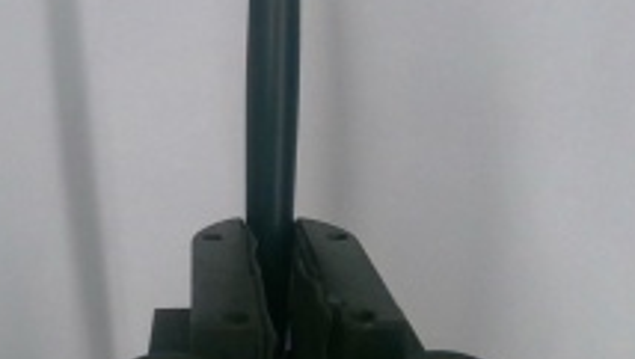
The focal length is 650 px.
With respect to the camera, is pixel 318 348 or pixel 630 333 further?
pixel 630 333

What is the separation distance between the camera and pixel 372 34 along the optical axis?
194 mm

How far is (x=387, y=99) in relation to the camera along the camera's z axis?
19.2 centimetres

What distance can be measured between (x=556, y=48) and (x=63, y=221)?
151 millimetres

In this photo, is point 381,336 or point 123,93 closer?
point 381,336

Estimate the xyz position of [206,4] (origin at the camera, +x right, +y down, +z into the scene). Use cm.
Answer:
(-3.2, -4.9, 18.4)

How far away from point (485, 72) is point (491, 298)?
0.065m

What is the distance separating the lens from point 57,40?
0.570 ft

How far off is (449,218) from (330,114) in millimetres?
45

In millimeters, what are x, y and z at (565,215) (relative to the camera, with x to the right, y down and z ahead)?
(70, 11, 199)

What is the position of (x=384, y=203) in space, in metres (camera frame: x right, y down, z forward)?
(0.018, 0.007, 0.188)

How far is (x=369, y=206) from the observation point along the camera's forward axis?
18.7 centimetres

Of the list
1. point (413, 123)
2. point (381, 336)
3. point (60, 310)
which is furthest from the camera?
point (413, 123)

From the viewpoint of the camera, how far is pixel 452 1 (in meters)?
0.200

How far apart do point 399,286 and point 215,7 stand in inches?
3.72

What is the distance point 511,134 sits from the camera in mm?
199

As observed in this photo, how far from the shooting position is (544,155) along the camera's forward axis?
20.0cm

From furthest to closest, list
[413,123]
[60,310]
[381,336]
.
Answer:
[413,123] > [60,310] > [381,336]

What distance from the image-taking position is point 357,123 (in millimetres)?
189

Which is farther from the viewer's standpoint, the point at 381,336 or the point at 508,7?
the point at 508,7

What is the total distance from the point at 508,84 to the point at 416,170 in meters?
0.038

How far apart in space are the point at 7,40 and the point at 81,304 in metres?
0.076

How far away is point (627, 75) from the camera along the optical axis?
20.9cm
